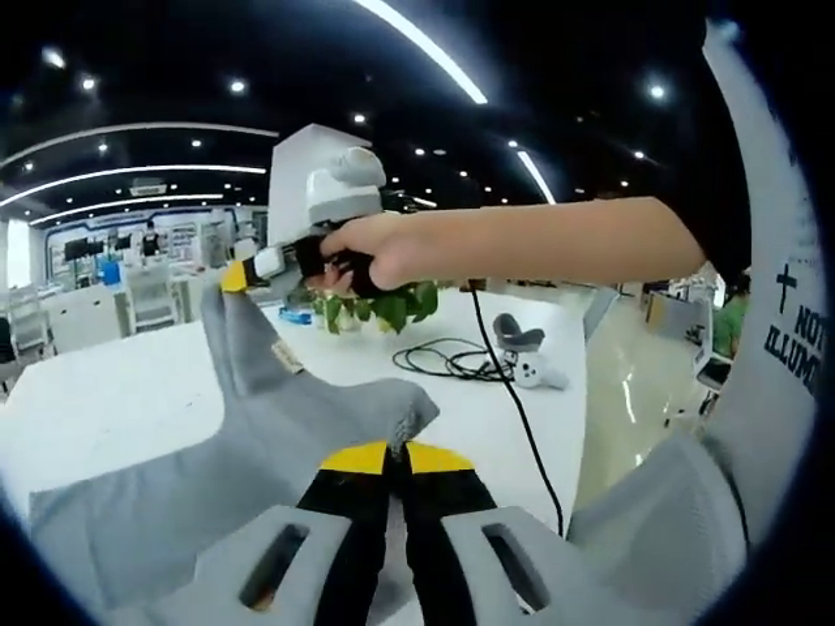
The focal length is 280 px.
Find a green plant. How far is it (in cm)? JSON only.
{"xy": [412, 303], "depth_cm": 68.9}
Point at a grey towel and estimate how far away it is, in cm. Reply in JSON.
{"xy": [218, 489], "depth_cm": 20.8}
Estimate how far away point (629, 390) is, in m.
2.10
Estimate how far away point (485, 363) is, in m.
0.64
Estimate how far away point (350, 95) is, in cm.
252.8
